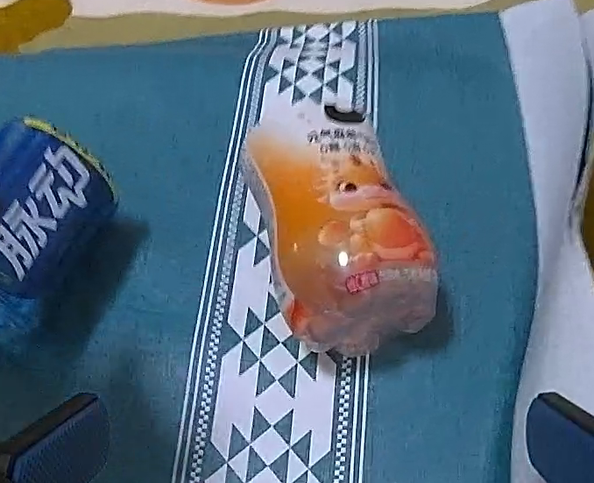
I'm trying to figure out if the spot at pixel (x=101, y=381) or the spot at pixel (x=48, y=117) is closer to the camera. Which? spot at pixel (x=101, y=381)
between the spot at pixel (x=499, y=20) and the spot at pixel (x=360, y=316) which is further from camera spot at pixel (x=499, y=20)
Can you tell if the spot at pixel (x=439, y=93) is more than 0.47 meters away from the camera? nope
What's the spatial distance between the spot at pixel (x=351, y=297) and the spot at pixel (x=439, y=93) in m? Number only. 0.148
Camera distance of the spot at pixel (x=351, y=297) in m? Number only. 0.212
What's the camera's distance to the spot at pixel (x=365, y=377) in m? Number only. 0.242
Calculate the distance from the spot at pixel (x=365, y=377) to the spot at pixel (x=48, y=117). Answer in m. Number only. 0.214
